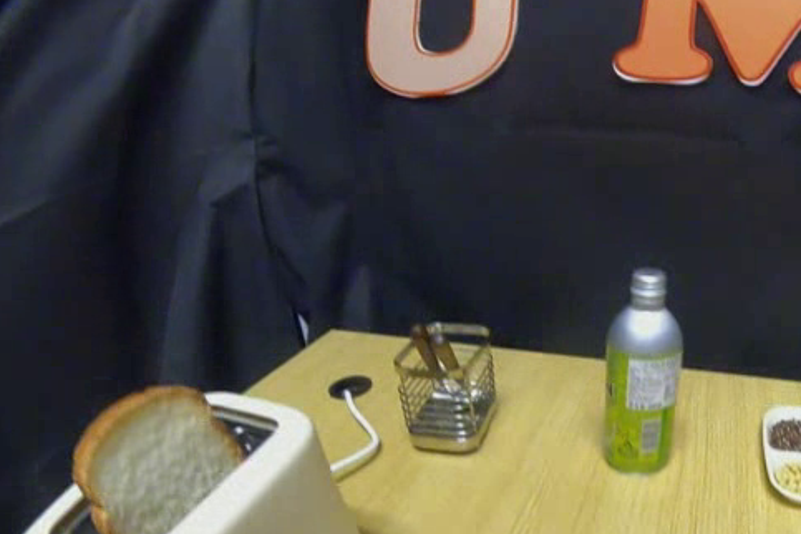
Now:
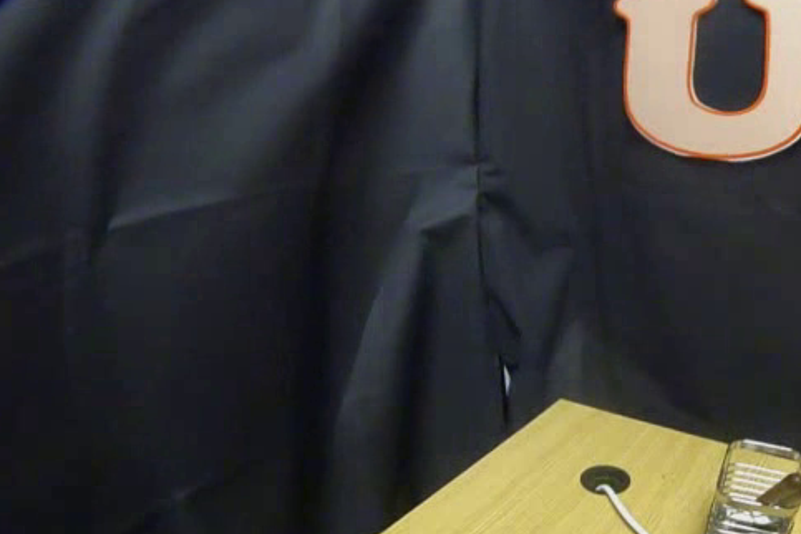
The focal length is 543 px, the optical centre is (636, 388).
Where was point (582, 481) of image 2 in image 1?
[330, 391]
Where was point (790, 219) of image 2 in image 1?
[506, 136]
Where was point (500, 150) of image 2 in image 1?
[275, 121]
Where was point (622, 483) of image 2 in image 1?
[363, 387]
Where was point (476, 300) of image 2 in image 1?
[265, 257]
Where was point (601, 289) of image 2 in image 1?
[369, 230]
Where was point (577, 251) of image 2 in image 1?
[347, 199]
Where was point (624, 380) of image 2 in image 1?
[403, 311]
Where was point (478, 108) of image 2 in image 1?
[254, 88]
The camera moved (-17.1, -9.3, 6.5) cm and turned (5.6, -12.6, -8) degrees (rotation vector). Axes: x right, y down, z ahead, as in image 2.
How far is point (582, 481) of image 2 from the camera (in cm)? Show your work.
Match in image 1: (330, 391)
Lens distortion: too large to triangulate
Depth: about 56.9 cm
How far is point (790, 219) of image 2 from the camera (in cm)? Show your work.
Match in image 1: (506, 136)
Lens distortion: too large to triangulate
Depth: about 63.9 cm
